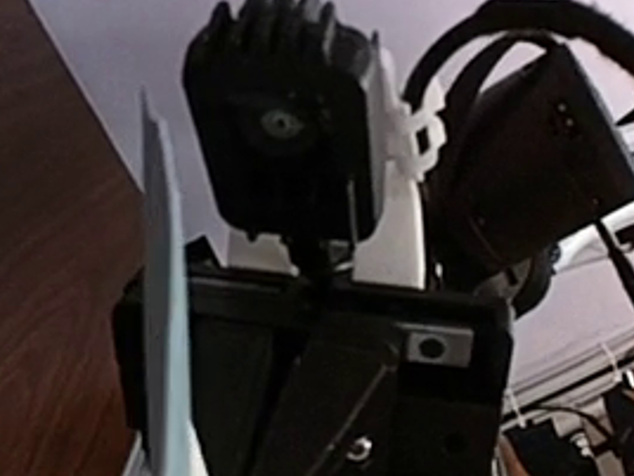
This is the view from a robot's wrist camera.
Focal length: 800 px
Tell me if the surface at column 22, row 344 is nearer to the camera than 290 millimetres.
no
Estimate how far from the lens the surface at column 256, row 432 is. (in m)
about 0.162 metres
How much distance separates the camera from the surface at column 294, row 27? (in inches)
about 5.3 inches
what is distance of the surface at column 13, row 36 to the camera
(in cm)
about 58.3 centimetres
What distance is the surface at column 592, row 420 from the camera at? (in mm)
about 837 millimetres
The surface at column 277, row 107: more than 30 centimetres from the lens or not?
no
